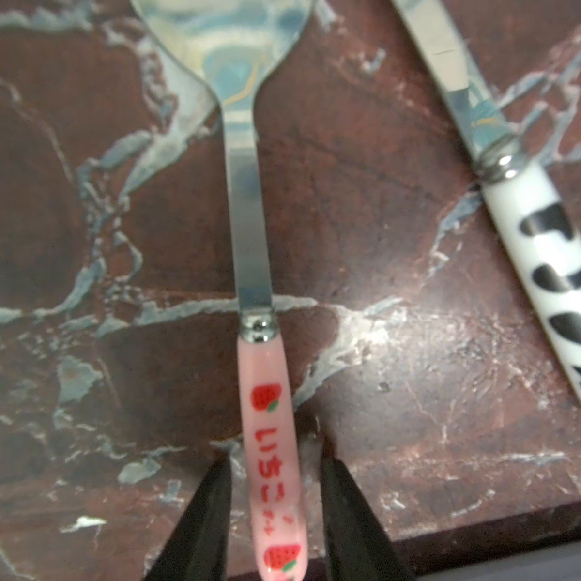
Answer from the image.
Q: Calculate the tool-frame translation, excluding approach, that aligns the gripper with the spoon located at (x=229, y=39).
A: 9 mm left, then 99 mm up
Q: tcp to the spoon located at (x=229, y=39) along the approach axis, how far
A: Roughly 11 mm
